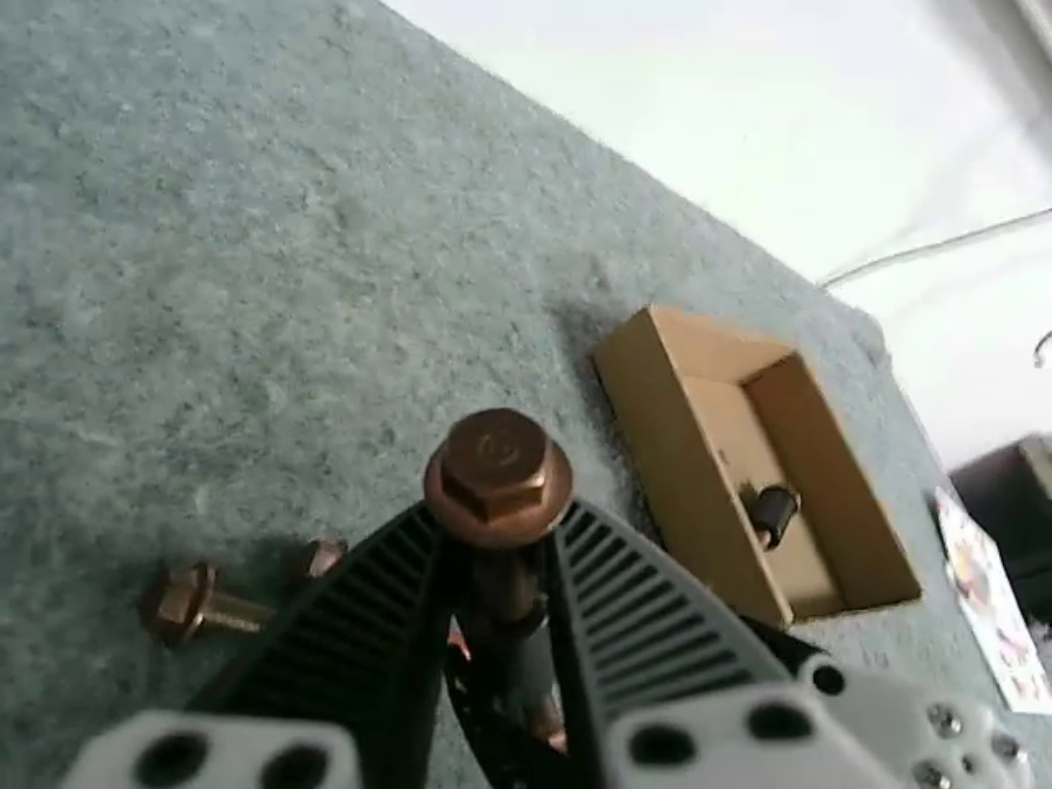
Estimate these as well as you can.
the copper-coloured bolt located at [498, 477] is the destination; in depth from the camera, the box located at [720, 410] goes closer
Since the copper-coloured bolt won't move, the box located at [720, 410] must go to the left in the image to meet it.
